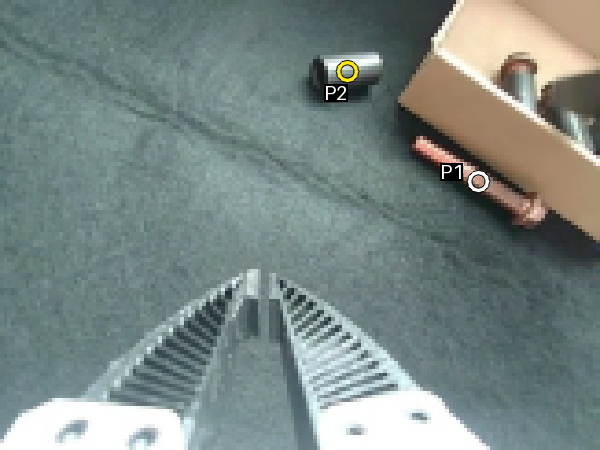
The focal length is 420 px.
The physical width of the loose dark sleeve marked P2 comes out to 0.8 inches.
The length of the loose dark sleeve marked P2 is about 1.5 inches.
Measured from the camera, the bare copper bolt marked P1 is 8.8 inches away.
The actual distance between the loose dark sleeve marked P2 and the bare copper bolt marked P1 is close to 3.5 inches.
